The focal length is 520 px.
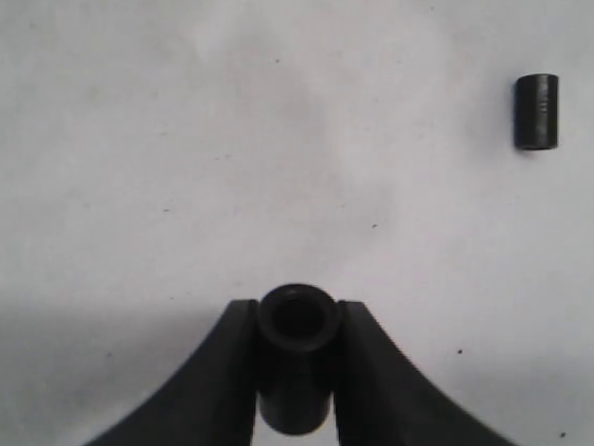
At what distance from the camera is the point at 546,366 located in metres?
0.265

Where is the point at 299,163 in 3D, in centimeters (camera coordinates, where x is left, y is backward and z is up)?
(-0.1, -17.9, 2.0)

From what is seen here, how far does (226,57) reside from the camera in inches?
6.36

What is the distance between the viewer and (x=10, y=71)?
0.424 feet

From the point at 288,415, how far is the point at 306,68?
11.4cm

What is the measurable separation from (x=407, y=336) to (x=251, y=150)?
100mm

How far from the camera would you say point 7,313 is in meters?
0.132

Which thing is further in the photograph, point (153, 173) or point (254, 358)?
point (153, 173)

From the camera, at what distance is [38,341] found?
13.7 centimetres

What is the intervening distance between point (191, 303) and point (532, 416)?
0.189 m

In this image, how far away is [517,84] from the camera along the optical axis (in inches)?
9.57

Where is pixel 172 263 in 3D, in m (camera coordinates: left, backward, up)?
(0.037, -0.155, -0.012)

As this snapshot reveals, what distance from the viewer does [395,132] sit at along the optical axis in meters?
0.203

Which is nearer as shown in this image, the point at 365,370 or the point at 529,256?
the point at 365,370

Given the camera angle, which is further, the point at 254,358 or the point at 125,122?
the point at 125,122

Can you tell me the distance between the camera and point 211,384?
0.082 m

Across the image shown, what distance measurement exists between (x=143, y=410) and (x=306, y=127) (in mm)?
123
